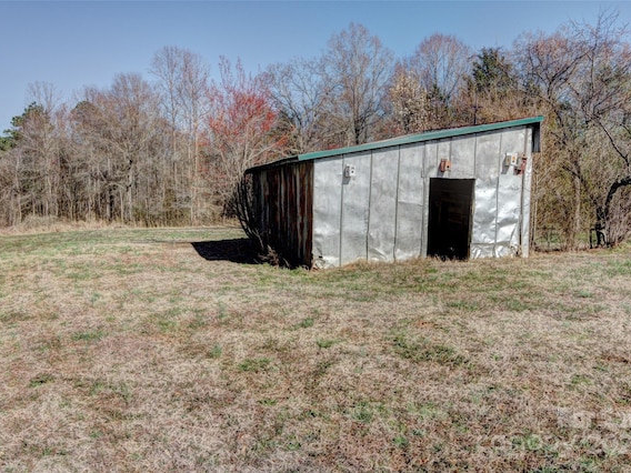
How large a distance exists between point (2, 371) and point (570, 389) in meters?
4.63

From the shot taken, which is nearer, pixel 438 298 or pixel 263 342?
pixel 263 342

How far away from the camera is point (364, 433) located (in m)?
2.72

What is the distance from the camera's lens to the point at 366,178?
8146 mm

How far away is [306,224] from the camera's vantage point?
8.08 metres

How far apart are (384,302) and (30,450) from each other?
408 centimetres

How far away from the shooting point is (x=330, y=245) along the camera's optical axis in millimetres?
7984

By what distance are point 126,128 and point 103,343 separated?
20179mm

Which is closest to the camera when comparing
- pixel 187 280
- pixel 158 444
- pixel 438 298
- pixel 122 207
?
pixel 158 444

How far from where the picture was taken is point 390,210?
8.36 meters

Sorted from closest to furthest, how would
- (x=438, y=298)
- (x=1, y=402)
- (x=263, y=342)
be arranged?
(x=1, y=402) < (x=263, y=342) < (x=438, y=298)

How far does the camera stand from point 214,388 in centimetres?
339

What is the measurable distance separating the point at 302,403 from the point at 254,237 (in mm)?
7599

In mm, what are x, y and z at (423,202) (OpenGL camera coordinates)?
(2143, 671, -8604)

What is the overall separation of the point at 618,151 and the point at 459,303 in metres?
7.61

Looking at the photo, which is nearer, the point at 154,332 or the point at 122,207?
the point at 154,332

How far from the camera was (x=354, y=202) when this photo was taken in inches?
319

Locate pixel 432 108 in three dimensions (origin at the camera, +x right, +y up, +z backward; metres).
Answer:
(6.65, 7.28, -24.67)

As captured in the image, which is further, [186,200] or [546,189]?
[186,200]

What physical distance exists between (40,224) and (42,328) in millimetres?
17551

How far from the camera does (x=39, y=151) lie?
2144 cm

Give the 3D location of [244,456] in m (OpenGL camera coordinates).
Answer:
(-0.41, -1.28, -2.53)

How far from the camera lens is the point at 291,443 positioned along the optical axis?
2.65 metres
